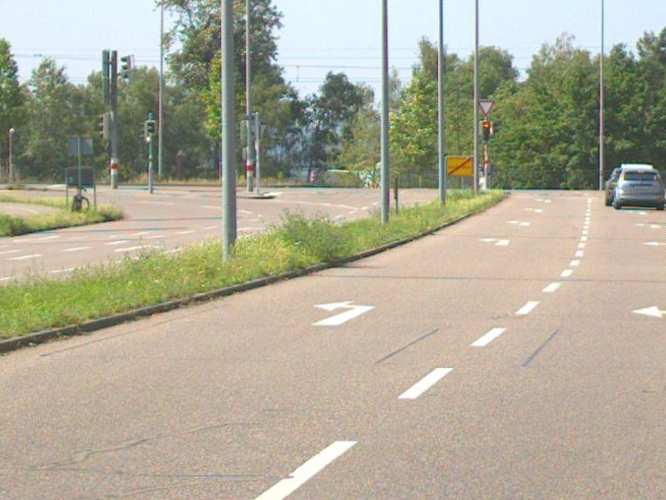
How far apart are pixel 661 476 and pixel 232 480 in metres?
2.18

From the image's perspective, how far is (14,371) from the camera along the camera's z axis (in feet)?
71.2

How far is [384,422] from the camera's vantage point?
715 inches

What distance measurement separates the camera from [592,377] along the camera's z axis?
21898 millimetres

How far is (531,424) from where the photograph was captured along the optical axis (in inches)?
722

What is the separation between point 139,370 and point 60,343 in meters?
3.19

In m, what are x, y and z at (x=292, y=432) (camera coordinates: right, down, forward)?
(-0.22, 1.01, 17.56)

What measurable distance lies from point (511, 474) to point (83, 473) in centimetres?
208

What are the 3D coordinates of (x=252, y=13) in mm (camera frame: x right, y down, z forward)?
(-1091, -3189, 42736)

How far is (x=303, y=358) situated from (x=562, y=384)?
2.74 metres

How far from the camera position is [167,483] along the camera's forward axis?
14.8m

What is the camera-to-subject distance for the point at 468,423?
18.2 metres

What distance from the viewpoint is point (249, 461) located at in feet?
52.0

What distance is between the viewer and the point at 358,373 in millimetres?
22265

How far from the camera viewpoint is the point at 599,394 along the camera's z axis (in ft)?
67.5

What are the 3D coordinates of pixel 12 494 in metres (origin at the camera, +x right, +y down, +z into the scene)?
(-1.43, 1.09, 14.13)

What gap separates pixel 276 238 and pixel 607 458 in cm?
2813
